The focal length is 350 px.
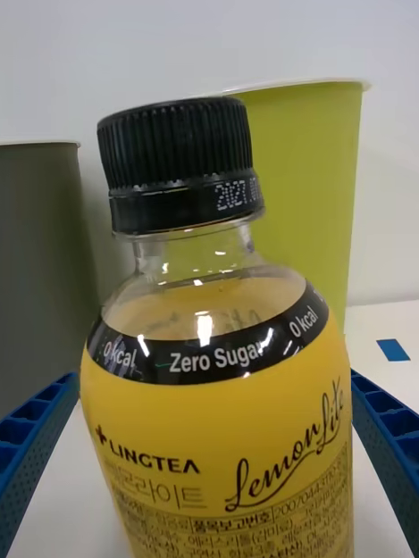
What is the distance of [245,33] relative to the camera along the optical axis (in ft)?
1.10

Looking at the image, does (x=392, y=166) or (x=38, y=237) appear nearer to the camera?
(x=38, y=237)

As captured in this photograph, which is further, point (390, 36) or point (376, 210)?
point (376, 210)

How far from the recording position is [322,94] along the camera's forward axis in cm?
20.0

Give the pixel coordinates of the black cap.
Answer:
(180, 161)

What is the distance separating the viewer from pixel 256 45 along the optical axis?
340 millimetres

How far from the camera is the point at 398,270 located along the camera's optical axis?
42.3cm

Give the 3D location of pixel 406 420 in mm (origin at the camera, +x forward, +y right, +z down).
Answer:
(113, 64, 46)

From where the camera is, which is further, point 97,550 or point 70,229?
point 70,229

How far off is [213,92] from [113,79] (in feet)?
0.34

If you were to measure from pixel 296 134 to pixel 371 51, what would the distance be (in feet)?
0.71

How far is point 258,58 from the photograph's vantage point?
0.34 m

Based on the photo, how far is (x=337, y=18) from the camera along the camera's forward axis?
328mm

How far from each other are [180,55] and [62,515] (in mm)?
401

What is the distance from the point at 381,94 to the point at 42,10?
1.133 feet

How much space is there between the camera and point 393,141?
1.206ft

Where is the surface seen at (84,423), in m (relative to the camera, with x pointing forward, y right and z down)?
(0.302, -0.109, 0.126)

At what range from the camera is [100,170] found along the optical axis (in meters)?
0.39
